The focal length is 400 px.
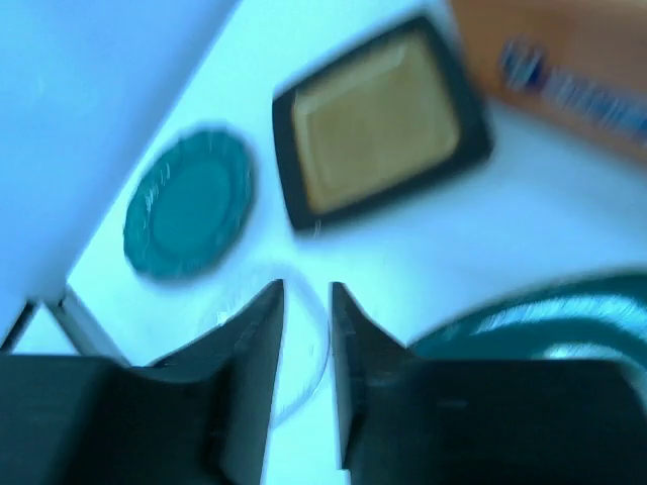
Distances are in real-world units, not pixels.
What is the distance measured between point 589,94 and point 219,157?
0.380m

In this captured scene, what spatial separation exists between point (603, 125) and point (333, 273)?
230 millimetres

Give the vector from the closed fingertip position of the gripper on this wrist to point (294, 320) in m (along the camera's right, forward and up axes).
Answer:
(-0.021, 0.223, -0.051)

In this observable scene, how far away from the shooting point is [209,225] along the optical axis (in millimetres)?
458

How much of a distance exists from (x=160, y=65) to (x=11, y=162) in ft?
0.796

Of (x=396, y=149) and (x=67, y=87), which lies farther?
(x=67, y=87)

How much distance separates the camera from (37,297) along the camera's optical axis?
0.593m

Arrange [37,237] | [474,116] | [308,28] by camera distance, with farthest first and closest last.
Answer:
1. [37,237]
2. [308,28]
3. [474,116]

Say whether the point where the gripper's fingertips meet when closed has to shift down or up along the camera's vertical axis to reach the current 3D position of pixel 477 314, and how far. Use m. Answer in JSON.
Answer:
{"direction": "down", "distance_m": 0.030}

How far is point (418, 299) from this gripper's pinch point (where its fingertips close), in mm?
194

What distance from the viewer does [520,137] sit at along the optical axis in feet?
1.067

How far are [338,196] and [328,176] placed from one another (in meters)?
0.030

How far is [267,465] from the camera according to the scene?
33.8 cm

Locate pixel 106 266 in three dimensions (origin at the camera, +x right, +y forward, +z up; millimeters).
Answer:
(-301, 544, -24)

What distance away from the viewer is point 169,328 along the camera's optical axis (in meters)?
0.447

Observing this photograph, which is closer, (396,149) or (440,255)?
(440,255)

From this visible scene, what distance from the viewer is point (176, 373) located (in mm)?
67

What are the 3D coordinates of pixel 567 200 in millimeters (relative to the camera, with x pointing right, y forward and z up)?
(182, 293, 36)

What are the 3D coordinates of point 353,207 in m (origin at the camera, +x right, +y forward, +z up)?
(0.026, 0.356, 0.037)

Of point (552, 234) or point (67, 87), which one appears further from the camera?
point (67, 87)

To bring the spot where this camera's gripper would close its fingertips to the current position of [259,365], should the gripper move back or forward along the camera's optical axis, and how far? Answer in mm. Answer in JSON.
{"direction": "back", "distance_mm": 43}

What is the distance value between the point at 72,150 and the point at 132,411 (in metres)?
0.625

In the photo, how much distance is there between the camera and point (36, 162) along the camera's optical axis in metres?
0.525

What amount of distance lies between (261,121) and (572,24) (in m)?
0.358

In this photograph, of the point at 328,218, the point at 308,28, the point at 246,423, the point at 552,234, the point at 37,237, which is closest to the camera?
the point at 246,423

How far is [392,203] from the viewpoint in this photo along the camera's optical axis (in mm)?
362

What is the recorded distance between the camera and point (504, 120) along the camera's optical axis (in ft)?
1.103
